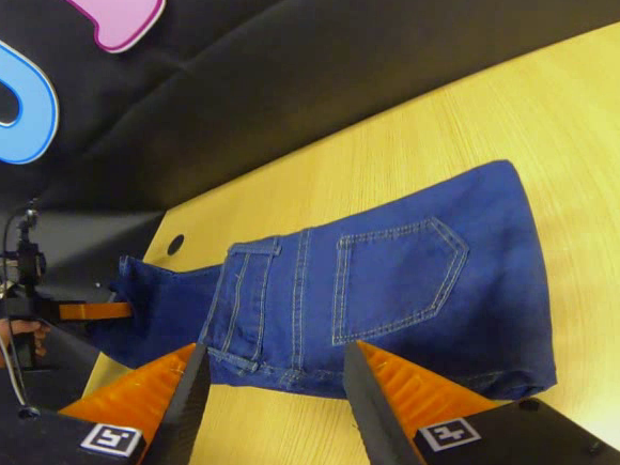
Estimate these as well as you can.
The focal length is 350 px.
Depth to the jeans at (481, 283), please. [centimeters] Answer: 22.3
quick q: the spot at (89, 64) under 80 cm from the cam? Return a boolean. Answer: true
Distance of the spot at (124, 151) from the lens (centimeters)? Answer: 48.6
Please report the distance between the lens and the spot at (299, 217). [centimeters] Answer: 44.4
